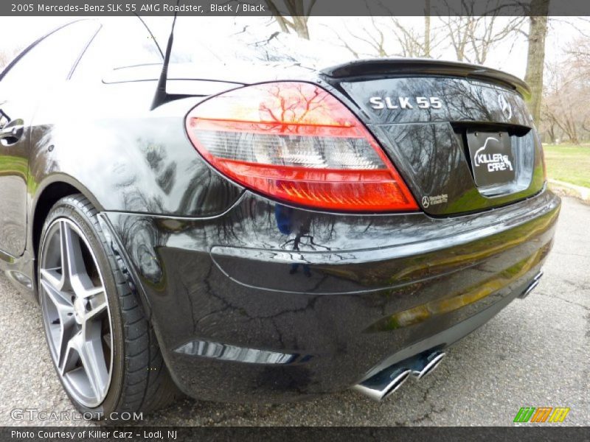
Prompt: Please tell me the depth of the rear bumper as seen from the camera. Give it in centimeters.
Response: 127

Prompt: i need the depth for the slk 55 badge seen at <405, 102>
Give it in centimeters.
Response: 143

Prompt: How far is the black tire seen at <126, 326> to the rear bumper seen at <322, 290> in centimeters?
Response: 56

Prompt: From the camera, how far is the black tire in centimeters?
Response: 147

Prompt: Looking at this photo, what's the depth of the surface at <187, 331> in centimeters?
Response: 138

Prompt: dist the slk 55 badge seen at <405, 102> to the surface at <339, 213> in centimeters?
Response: 36

